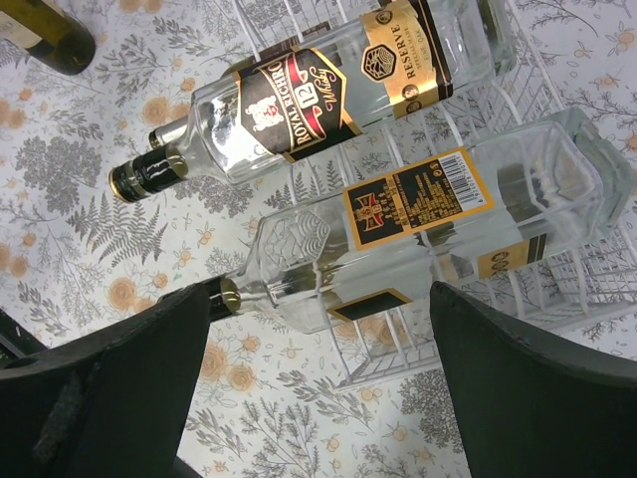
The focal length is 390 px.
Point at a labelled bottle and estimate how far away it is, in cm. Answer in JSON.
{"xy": [36, 25], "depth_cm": 46.9}
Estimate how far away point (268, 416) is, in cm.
41.5
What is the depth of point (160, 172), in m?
0.274
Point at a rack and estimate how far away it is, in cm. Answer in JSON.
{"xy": [560, 298], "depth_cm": 36.2}
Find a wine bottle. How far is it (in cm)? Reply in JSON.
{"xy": [540, 189], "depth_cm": 19.2}
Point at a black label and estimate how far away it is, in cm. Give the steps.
Position in the image: (291, 94)
Endpoints: (242, 125), (345, 86)
Apparent size = sqrt((345 - 242)**2 + (125 - 86)**2) = 110 px
Real size ~ 6.7 cm
Distance from the camera = focal length * real size / apparent size = 390 * 6.7 / 110 = 23.8 cm
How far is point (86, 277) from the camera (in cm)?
49.8
